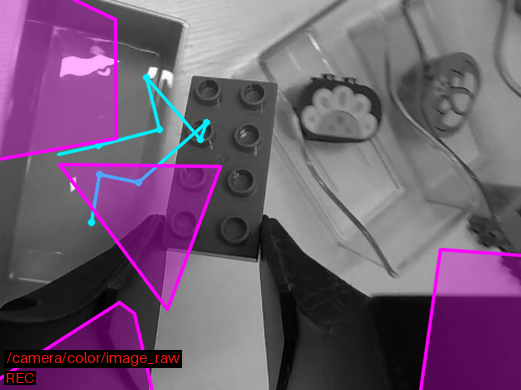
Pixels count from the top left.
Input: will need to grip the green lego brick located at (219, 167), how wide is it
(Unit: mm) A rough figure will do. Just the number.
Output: 31
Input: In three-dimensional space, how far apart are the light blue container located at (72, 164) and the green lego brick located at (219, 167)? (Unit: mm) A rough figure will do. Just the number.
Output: 152
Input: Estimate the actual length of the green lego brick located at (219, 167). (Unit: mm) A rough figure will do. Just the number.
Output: 63
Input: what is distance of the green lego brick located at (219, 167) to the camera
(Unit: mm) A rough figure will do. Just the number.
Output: 144
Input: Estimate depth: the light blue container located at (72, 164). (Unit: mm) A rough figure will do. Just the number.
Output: 264
